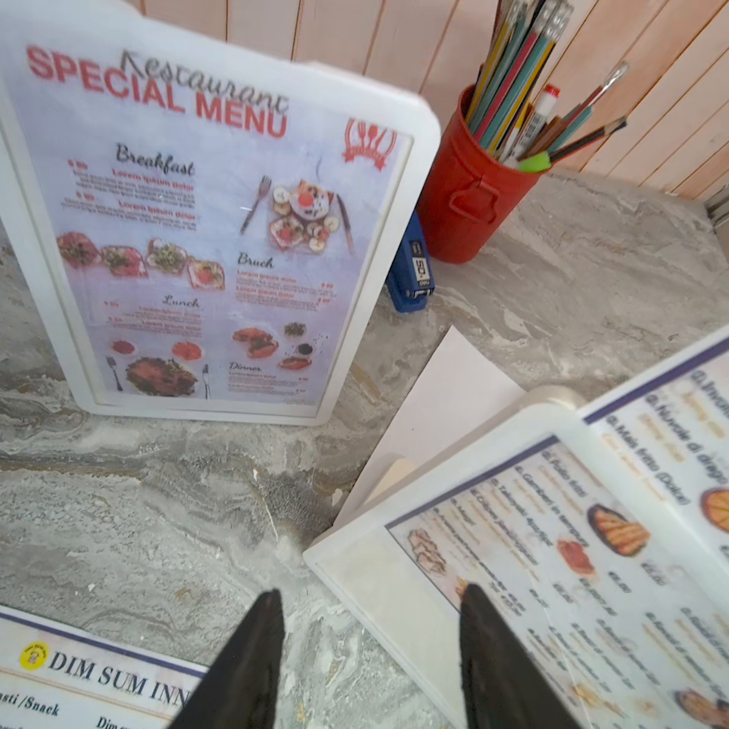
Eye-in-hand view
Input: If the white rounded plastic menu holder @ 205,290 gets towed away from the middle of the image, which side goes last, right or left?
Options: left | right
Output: right
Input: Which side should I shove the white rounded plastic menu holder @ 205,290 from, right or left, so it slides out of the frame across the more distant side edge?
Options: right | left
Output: left
